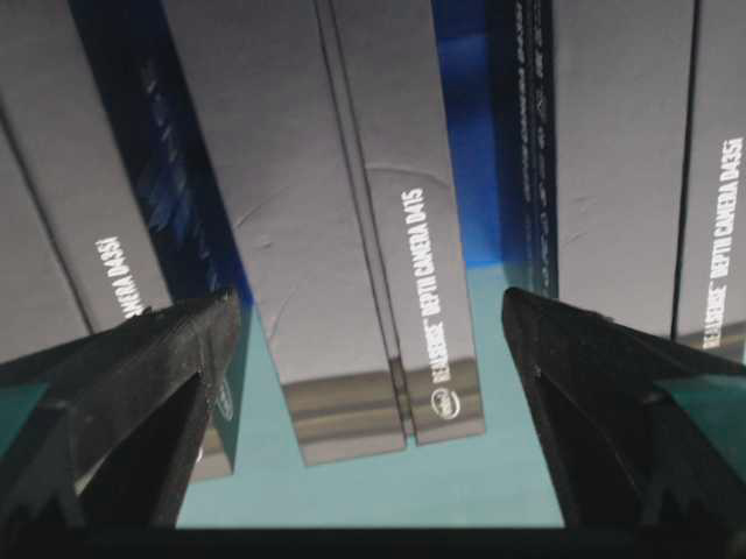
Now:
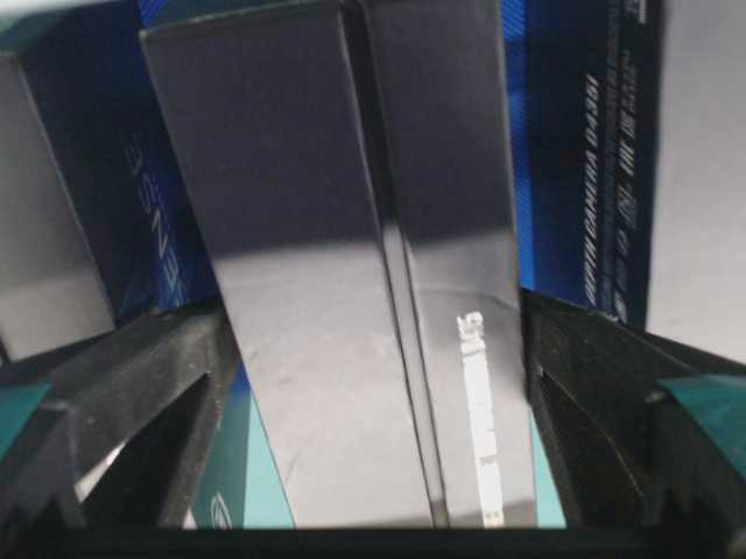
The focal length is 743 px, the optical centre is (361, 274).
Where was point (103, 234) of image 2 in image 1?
[123, 126]
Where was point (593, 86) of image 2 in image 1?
[519, 12]
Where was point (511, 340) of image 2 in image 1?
[446, 212]
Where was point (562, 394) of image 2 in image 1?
on the gripper
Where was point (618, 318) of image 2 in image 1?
[542, 204]
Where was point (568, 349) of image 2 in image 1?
on the gripper
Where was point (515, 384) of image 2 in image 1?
[453, 251]
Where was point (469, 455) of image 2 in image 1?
[419, 315]
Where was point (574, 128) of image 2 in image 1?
[511, 53]
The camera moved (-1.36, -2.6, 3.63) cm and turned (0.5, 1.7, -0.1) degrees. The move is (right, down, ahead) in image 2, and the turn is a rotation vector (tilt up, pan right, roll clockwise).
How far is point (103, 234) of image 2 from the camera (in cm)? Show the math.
Match in image 1: (123, 126)
Lens distortion: small
Corrected for the turn = (123, 126) rotated by (-0.5, -1.7, 0.1) degrees = (99, 131)
Parallax in y = 131 - 234 = -103 px
Pixels from centre = 131 - 274 = -143 px
Depth = (focal length · move down - pixels from centre · move ahead) / parallax = (743 · (-2.6) - (-143) · 3.63) / (-103) = (-1931.8 - (-519.09)) / (-103) = -1412.71 / (-103) = 13.7 cm
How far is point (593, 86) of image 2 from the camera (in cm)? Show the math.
Match in image 1: (519, 12)
Lens distortion: small
Corrected for the turn = (519, 12) rotated by (-0.5, -1.7, 0.1) degrees = (496, 21)
Parallax in x = 496 - 593 = -97 px
Pixels from centre = 496 - 361 = 135 px
Depth = (focal length · move right - pixels from centre · move ahead) / parallax = (743 · (-1.36) - 135 · 3.63) / (-97) = (-1010.48 - 490.05) / (-97) = -1500.53 / (-97) = 15.5 cm
